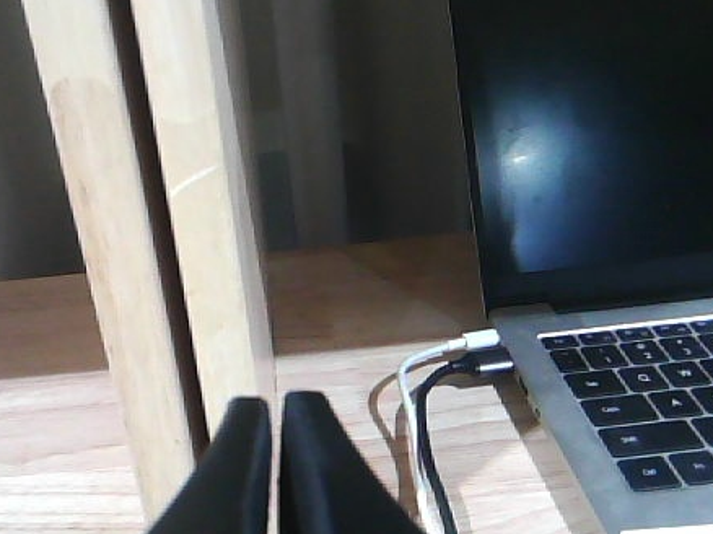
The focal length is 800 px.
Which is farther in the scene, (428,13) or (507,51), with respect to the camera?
(428,13)

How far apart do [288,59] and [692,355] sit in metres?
0.330

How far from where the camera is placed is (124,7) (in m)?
0.192

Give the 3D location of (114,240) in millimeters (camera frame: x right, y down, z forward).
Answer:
(-64, -7, 211)

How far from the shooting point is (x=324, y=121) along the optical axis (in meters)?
0.598

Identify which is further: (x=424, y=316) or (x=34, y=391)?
(x=424, y=316)

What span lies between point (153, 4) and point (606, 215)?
1.022ft

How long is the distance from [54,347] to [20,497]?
132 mm

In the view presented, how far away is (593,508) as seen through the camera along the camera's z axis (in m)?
0.312

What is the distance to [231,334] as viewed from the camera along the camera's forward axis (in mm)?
232

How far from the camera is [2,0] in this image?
0.552 m

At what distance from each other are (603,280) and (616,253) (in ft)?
0.053

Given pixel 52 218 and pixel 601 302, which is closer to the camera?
pixel 601 302

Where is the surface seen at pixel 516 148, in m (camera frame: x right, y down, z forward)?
(0.084, -0.063, 0.438)

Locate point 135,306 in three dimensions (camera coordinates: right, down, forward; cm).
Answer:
(-6.1, 1.1, 22.0)

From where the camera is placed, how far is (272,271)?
0.535 metres

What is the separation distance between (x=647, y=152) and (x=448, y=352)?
0.148 m

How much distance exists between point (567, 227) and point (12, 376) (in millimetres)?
312

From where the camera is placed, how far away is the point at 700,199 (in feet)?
1.464

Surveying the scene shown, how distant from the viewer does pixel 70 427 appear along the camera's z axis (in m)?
0.387

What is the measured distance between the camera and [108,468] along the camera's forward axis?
0.358 m

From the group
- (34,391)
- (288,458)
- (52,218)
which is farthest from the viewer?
(52,218)

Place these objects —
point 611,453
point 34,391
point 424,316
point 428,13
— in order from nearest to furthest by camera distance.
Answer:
1. point 611,453
2. point 34,391
3. point 424,316
4. point 428,13
